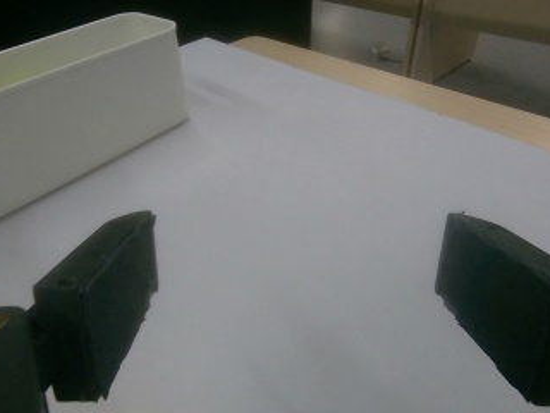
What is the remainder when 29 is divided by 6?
Five
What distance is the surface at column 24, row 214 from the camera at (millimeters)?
301 millimeters.
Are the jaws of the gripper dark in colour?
Yes, they are dark.
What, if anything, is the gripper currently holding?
The gripper is not holding anything.
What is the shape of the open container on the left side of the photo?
Long and rectangular
